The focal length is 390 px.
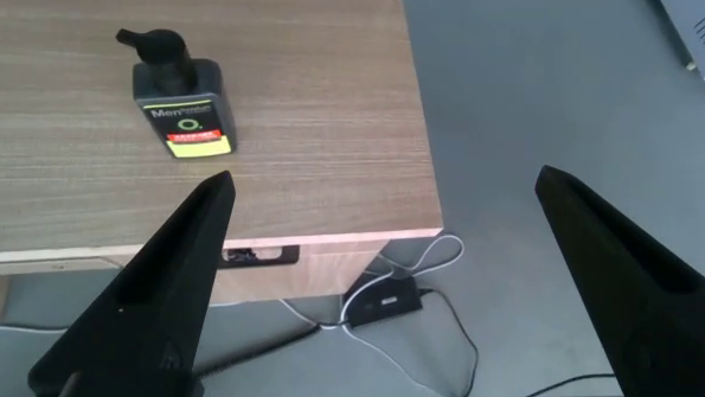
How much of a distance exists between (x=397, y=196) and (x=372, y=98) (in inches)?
4.61

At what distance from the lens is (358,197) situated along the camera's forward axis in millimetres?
391

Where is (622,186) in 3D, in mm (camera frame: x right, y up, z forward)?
(938, 41, 1333)

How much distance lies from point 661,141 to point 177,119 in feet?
5.612

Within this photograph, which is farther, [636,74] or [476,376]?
[636,74]

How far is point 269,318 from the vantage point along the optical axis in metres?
1.026

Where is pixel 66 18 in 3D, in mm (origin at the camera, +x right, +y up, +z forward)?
(-298, 188, 401)

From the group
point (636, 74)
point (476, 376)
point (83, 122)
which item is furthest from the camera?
point (636, 74)

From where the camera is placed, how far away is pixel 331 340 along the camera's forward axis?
40.61 inches

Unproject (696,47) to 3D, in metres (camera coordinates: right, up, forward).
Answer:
(1.398, 0.612, 1.565)

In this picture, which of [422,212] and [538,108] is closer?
[422,212]

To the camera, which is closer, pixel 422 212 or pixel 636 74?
pixel 422 212

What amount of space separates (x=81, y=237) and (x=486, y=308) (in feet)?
3.413

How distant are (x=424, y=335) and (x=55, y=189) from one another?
0.945 m

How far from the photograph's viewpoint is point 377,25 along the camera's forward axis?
0.473 metres

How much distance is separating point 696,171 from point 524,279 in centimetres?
85.6

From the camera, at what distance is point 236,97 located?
1.339 feet

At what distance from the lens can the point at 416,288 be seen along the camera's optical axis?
1088 mm

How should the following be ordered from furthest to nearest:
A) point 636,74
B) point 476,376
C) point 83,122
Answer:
point 636,74, point 476,376, point 83,122

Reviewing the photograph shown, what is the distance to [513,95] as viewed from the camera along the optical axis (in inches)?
54.01

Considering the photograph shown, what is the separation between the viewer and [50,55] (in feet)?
1.280

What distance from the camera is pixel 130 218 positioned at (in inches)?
13.81

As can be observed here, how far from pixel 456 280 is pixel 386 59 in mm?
827
